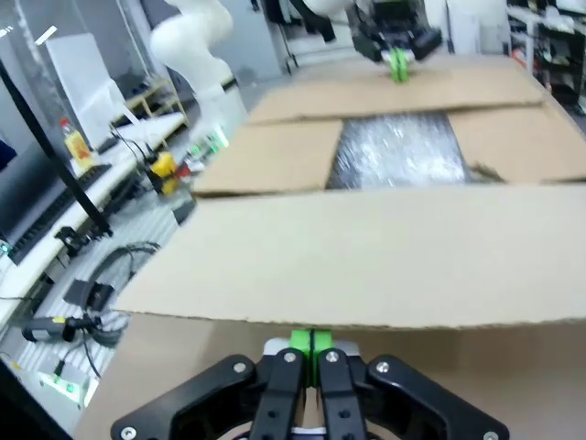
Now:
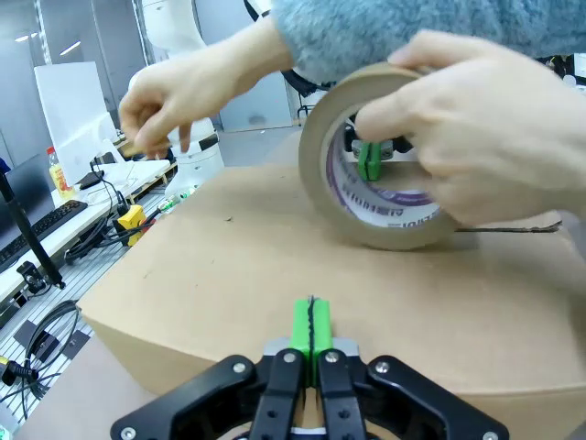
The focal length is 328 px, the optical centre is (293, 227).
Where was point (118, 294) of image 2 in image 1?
[230, 177]
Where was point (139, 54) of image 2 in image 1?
[122, 26]
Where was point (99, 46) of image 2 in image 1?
[81, 24]
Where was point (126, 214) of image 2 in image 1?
[158, 161]
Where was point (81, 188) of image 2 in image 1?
[99, 153]
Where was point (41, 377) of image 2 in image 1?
[104, 323]
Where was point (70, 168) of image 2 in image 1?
[91, 132]
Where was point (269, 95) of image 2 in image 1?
[257, 47]
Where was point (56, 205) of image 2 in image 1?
[77, 174]
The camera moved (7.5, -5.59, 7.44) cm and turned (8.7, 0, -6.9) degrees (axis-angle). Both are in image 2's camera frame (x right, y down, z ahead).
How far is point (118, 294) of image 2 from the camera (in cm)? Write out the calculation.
In image 1: (230, 177)
Lens distortion: too large to triangulate
Depth ≈ 21.3 cm
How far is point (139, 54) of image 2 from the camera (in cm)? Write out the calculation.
In image 1: (122, 26)
Lens distortion: too large to triangulate
Depth ≈ 287.7 cm
